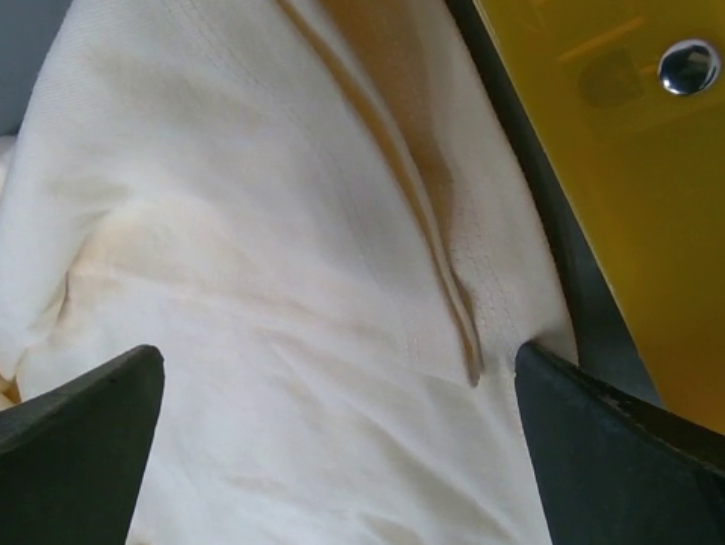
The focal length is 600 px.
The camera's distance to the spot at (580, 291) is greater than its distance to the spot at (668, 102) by 4.4 cm.
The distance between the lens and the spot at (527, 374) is 14.1 cm.
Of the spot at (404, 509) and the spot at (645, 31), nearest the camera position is the spot at (645, 31).
